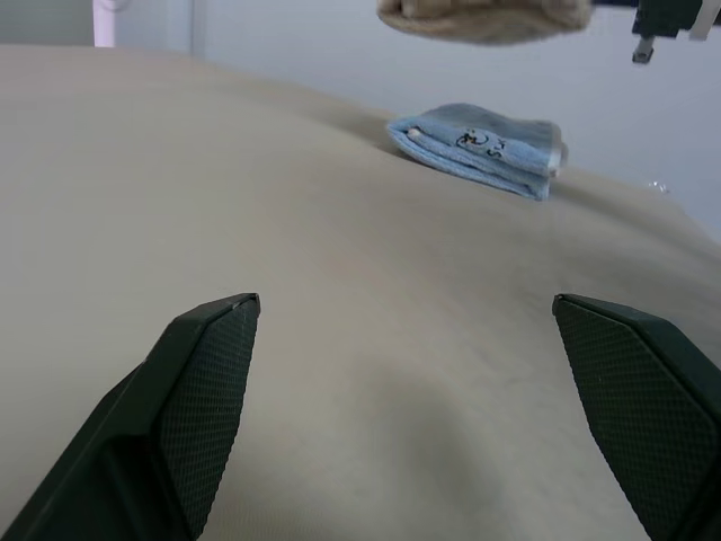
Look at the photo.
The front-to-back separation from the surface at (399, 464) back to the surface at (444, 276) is 9.9 cm.
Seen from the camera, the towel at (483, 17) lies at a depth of 28.1 cm.
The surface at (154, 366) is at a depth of 6.7 cm.
